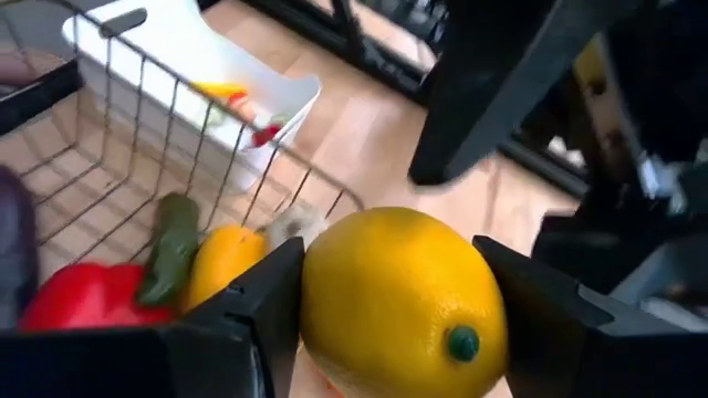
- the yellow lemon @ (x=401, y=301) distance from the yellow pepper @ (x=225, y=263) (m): 0.206
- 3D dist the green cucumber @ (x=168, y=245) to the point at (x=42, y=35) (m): 0.307
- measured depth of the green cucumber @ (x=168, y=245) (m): 0.244
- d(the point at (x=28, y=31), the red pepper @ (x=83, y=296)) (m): 0.328
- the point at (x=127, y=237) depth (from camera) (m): 0.310
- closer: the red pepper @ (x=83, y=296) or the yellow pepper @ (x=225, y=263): red pepper
